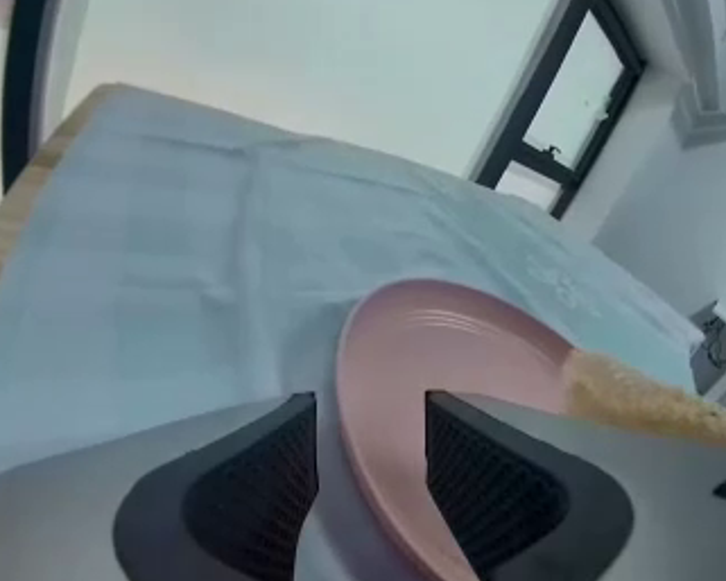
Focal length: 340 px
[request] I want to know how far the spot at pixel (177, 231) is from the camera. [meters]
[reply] about 0.245 meters
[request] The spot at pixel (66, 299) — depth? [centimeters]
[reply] about 15.8 centimeters
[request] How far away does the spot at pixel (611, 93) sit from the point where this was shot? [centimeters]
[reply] about 143.7 centimeters
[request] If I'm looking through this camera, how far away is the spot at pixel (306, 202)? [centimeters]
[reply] about 38.2 centimeters
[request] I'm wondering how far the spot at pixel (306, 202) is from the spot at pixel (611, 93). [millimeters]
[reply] about 2053 millimeters
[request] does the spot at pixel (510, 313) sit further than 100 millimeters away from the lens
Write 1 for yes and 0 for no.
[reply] 1
